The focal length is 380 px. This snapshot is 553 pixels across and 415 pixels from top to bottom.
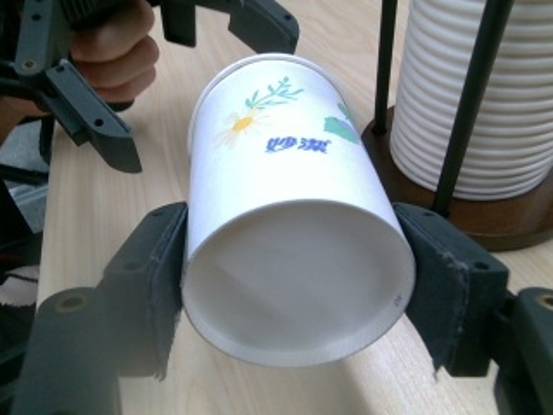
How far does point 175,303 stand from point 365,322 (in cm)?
4.0

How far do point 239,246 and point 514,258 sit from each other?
147mm

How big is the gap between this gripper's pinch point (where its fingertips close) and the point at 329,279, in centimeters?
4.1

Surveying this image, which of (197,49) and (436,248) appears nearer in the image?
(436,248)

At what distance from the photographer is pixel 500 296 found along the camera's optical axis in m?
0.064

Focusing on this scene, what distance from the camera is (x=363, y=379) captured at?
0.142m

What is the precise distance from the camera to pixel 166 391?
14.6 centimetres

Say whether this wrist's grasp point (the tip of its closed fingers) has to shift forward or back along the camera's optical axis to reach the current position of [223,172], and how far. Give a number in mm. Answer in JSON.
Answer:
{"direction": "back", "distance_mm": 37}

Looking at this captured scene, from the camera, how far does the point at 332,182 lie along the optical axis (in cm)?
6.8

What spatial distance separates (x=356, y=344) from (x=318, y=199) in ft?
0.126

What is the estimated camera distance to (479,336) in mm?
67

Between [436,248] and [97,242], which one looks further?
[97,242]

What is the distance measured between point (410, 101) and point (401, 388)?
0.114m

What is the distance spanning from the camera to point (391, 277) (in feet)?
0.242

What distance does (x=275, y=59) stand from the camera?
11.4 cm

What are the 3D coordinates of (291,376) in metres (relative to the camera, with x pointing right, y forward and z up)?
(0.005, 0.145, -0.065)

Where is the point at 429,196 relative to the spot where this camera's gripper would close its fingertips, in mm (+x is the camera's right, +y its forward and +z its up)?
(68, 64, 12)

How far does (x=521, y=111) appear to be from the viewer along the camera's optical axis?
0.451 ft

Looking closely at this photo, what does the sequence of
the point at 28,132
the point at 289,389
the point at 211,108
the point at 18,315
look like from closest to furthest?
the point at 211,108 < the point at 289,389 < the point at 18,315 < the point at 28,132

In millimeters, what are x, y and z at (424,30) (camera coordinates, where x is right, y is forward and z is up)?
(54, 140, 65)

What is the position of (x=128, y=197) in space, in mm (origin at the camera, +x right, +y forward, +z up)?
(-88, 218, 6)

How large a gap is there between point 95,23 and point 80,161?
0.100 metres

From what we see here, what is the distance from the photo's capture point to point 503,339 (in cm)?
6.5

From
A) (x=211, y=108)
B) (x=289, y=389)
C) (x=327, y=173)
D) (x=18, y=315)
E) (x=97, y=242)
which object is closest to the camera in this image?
(x=327, y=173)

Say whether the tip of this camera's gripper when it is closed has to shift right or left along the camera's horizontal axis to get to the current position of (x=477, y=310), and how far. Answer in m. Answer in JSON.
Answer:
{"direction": "right", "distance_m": 0.031}

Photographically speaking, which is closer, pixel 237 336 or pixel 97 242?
pixel 237 336

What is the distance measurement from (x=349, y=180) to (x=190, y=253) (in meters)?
0.032
